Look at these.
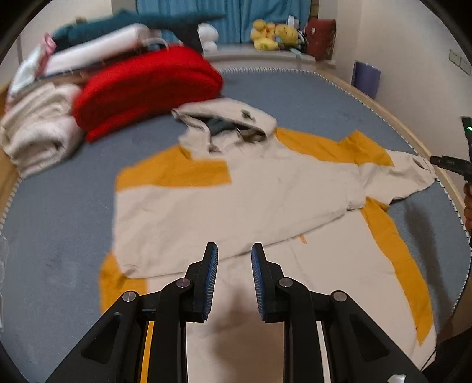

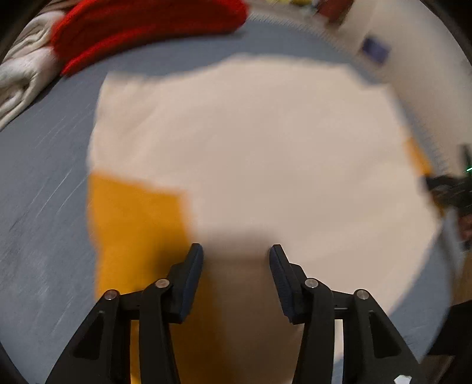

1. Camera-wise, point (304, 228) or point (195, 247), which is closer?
Point (195, 247).
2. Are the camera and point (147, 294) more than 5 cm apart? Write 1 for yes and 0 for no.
1
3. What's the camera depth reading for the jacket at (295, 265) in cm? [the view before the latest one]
25.9 cm.
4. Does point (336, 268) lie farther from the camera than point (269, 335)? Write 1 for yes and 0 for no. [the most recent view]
1
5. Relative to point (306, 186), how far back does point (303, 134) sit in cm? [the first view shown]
10.9 cm.
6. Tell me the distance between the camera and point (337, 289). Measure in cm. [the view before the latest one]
22.5 cm.
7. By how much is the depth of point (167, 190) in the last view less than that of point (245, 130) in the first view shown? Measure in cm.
30.2 cm.
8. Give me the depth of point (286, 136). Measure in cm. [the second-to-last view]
45.0 cm.
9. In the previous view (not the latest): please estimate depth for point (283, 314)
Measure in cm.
6.1 cm.
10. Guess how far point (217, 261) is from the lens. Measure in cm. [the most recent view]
11.0 cm.
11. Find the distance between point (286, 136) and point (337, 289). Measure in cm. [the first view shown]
38.0 cm.
